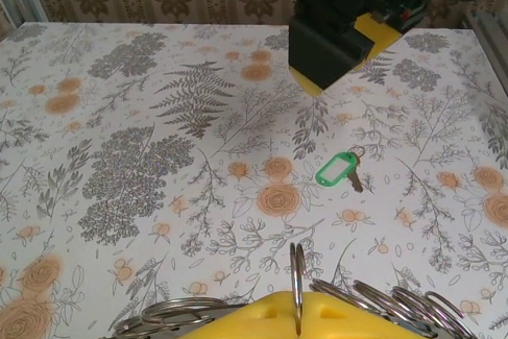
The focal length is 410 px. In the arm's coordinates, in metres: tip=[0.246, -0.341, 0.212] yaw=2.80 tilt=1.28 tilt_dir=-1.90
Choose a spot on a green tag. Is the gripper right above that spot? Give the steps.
Green tag: pixel (338, 168)
Spot straight below the gripper: below the picture
Gap right in the picture ≈ 0.035 m
Gap up in the picture ≈ 0.246 m
Picture right, in the arm's axes = (cos(yaw), sin(yaw)) = (cos(2.80), sin(2.80)) = (-0.942, 0.335)
Picture up, in the arm's axes = (-sin(yaw), cos(yaw)) = (-0.335, -0.942)
Move = gap right · picture right + gap up · picture up = 0.035 · (-0.942, 0.335) + 0.246 · (-0.335, -0.942) = (-0.115, -0.220) m
New position = tip + move = (0.246, -0.341) + (-0.115, -0.220) = (0.131, -0.561) m
Distance to move = √((-0.115)² + (-0.220)²) = 0.248 m
Lined up (within 0.02 m)? 0.248 ≥ 0.02, so no
